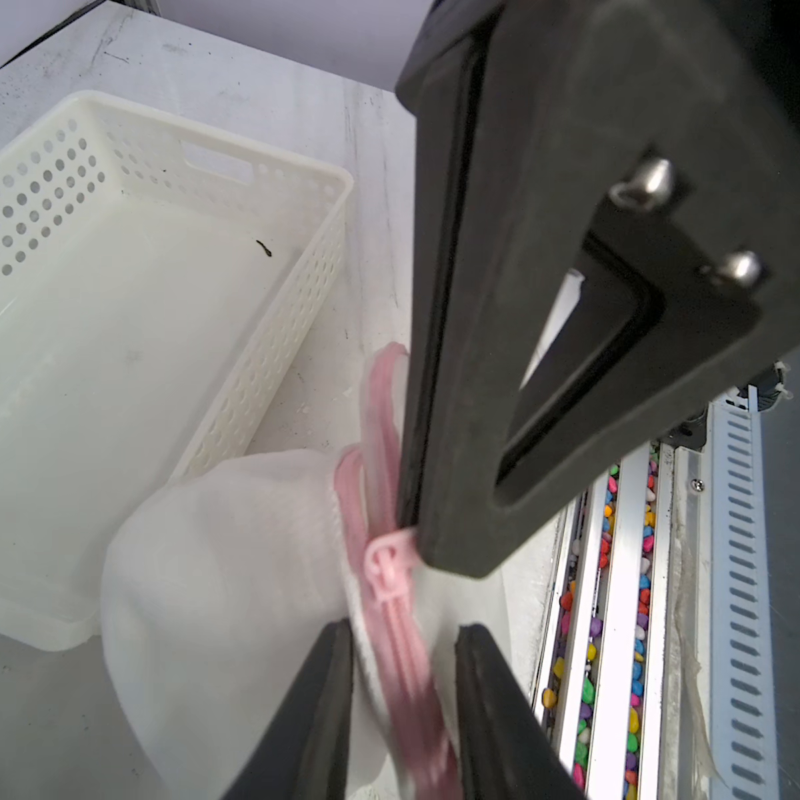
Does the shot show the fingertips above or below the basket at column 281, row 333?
below
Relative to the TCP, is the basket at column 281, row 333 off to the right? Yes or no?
no
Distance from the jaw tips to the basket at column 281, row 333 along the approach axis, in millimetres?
approx. 245 millimetres
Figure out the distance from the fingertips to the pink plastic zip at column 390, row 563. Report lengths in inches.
approx. 1.0 inches
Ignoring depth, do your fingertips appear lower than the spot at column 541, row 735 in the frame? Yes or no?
no
